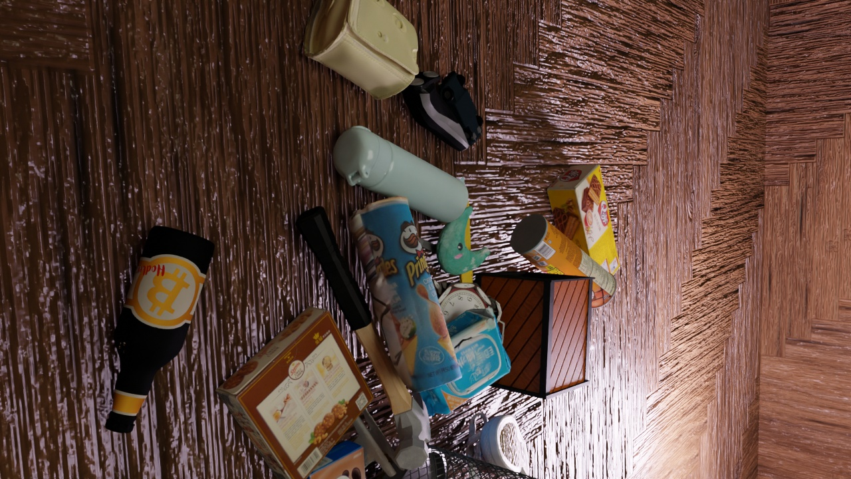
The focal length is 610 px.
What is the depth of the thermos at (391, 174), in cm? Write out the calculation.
Edge pixels: (334, 143), (462, 213)
Actual span across the line of sight ≈ 18.8 cm
Span in pixels = √((462 - 334)² + (213 - 143)²) = 146 px
Depth = focal length × actual span / span in pixels = 610 × 18.8 / 146 = 78.5 cm
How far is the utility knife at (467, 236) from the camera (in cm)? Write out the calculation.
Edge pixels: (463, 176), (464, 283)
Actual span across the line of sight ≈ 16.2 cm
Span in pixels = √((464 - 463)² + (283 - 176)²) = 107 px
Depth = focal length × actual span / span in pixels = 610 × 16.2 / 107 = 92.4 cm
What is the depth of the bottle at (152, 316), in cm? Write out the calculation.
Edge pixels: (185, 231), (116, 432)
Actual span across the line of sight ≈ 19.3 cm
Span in pixels = √((185 - 116)² + (432 - 231)²) = 213 px
Depth = focal length × actual span / span in pixels = 610 × 19.3 / 213 = 55.3 cm
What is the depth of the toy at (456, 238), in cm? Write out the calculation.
Edge pixels: (450, 221), (470, 271)
Actual span across the line of sight ≈ 7.7 cm
Span in pixels = √((470 - 450)² + (271 - 221)²) = 54 px
Depth = focal length × actual span / span in pixels = 610 × 7.7 / 54 = 87.0 cm
